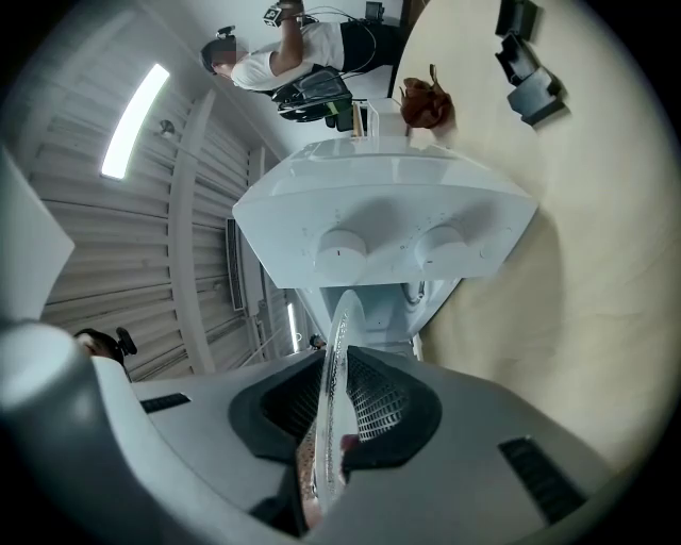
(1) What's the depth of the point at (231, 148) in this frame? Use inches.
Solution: 88.2 in from the camera.
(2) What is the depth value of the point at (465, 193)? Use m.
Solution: Maybe 0.080 m.
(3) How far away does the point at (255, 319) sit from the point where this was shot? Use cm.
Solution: Somewhere near 272.7 cm.
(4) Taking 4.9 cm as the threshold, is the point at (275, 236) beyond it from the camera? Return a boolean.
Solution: true
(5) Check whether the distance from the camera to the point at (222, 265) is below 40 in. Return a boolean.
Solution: false
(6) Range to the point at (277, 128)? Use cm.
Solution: Estimated at 232.6 cm.
